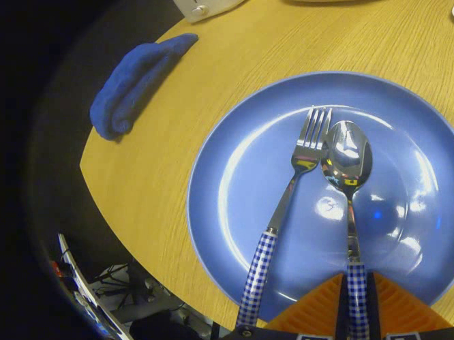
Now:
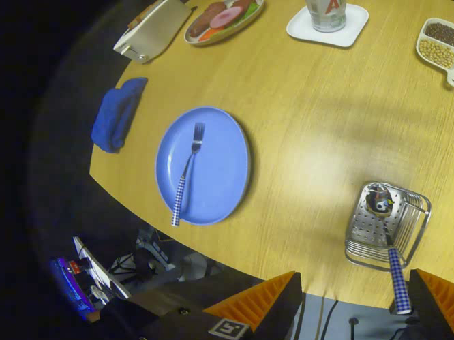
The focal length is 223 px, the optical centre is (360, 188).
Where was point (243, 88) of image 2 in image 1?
[413, 70]
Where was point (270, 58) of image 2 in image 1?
[444, 43]
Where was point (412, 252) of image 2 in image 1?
out of view
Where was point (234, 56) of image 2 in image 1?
[378, 24]
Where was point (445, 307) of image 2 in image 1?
on the gripper
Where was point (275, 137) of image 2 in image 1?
out of view
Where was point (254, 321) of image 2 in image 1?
on the gripper
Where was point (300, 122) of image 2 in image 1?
out of view
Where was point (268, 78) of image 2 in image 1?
out of view
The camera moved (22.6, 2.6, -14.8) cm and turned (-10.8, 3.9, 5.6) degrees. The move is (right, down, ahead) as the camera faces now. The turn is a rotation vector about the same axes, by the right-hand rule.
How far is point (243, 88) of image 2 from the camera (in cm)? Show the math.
In image 1: (413, 70)
Lens distortion: too large to triangulate
Estimated depth: about 30.9 cm
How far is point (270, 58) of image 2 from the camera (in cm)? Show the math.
In image 1: (444, 43)
Lens distortion: too large to triangulate
Estimated depth: about 30.9 cm
